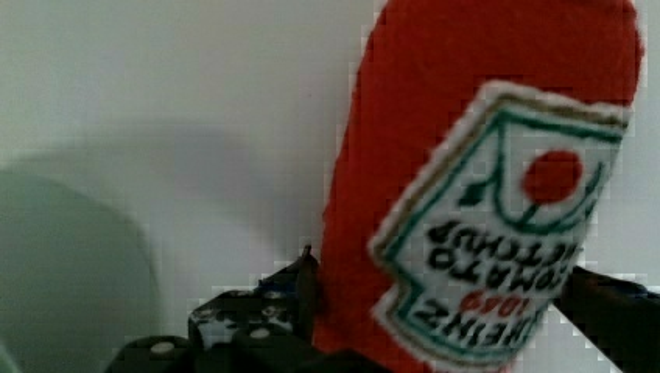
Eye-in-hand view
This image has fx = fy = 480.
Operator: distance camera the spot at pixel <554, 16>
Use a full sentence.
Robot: The distance between the lens and the spot at pixel <554, 16> is 0.105 m.
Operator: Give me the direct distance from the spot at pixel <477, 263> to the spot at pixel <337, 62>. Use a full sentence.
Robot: A string stretched from the spot at pixel <477, 263> to the spot at pixel <337, 62> would measure 0.083 m.
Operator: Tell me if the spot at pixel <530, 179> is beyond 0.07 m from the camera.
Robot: yep
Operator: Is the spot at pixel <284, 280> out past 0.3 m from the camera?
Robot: nope
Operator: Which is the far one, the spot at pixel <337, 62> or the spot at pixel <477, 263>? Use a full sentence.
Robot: From the camera's viewpoint, the farther of the spot at pixel <337, 62> and the spot at pixel <477, 263> is the spot at pixel <337, 62>.
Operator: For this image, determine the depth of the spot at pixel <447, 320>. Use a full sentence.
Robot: The spot at pixel <447, 320> has a depth from the camera of 0.133 m.
